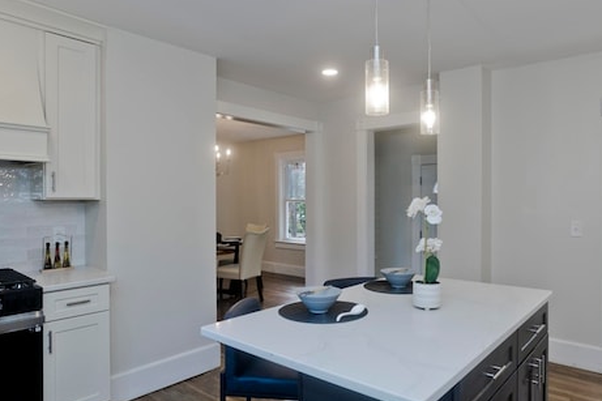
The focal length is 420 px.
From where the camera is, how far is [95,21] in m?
2.85

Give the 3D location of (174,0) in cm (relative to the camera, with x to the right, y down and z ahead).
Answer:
(-74, -117, 254)

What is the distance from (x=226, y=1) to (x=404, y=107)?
88.2 inches

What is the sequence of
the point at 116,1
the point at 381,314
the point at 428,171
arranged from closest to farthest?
the point at 381,314, the point at 116,1, the point at 428,171

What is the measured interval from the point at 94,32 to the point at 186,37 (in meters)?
0.58

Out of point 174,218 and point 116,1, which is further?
point 174,218

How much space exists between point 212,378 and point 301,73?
8.84 feet

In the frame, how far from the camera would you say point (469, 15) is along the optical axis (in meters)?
2.62

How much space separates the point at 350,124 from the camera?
15.2 ft

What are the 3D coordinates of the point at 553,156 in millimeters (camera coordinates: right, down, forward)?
(2149, -377, 3432)

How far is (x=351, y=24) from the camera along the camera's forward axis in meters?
2.78

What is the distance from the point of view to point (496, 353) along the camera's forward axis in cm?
148

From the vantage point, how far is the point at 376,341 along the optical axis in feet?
4.65

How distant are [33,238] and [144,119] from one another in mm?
1085

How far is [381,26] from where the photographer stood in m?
2.81

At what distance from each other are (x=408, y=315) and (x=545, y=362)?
930 mm

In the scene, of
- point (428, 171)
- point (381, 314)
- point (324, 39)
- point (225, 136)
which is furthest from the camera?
point (225, 136)

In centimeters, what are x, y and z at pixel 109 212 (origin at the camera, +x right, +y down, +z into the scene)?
(-128, 8, 289)

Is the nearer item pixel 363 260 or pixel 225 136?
pixel 363 260

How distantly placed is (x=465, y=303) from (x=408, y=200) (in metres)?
4.10

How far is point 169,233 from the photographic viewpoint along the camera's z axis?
3.21 m

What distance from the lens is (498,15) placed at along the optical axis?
2.61m

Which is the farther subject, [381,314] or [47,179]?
[47,179]
